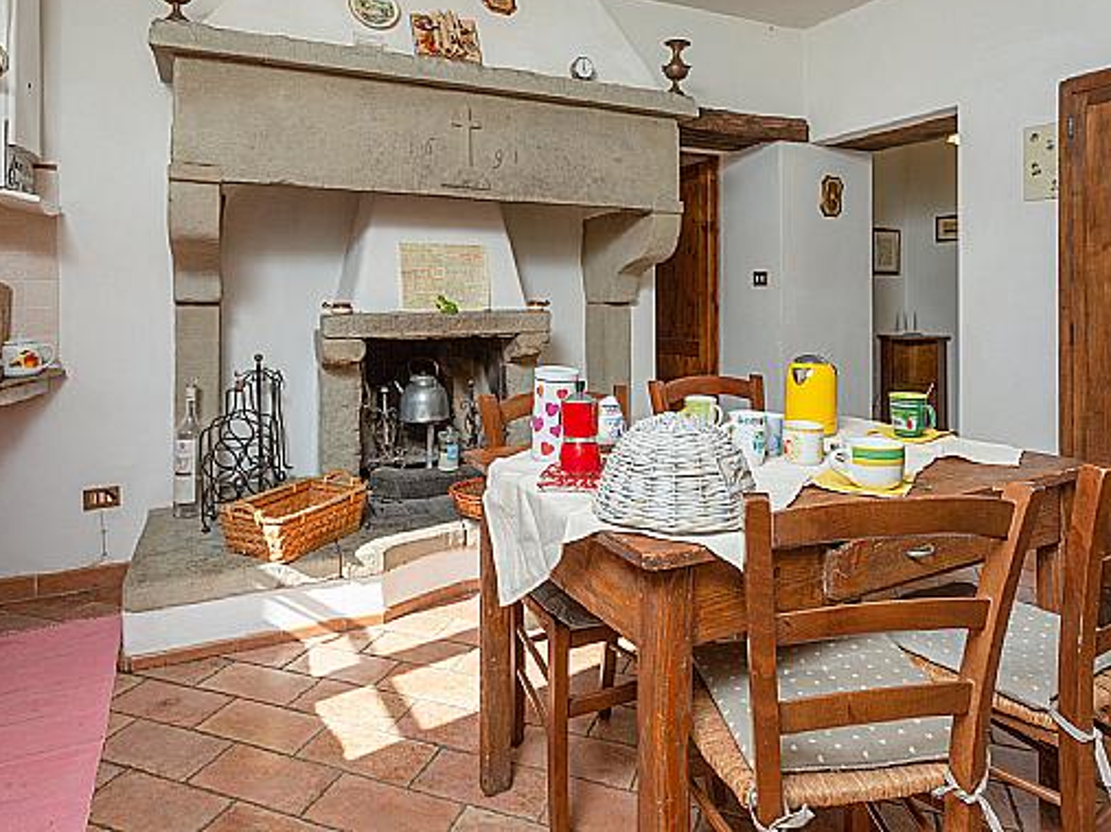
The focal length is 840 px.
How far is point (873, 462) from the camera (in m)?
1.528
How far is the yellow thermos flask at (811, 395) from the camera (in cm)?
196.7
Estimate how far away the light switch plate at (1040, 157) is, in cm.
364.6
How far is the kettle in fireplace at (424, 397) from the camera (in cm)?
376.6
